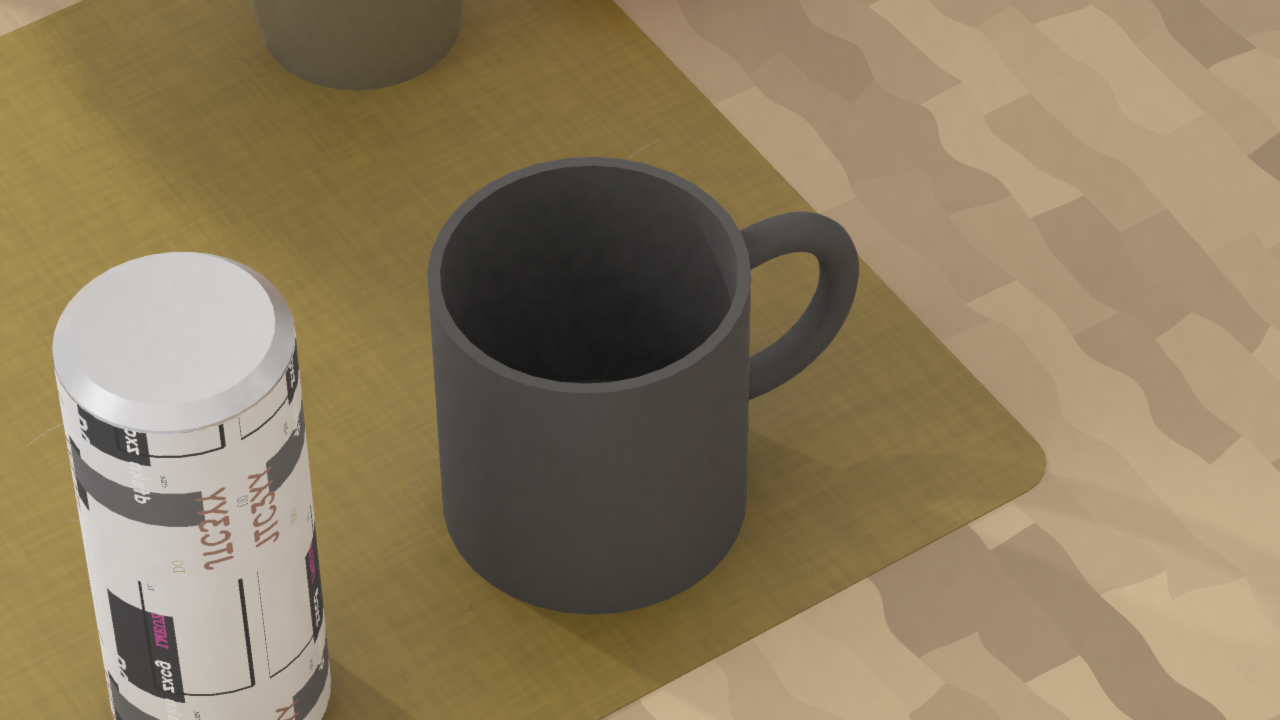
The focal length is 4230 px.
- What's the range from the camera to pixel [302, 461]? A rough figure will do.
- About 948 mm
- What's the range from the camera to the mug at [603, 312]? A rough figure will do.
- About 1066 mm
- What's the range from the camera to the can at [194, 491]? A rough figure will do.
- About 923 mm
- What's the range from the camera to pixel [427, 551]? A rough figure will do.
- About 1053 mm
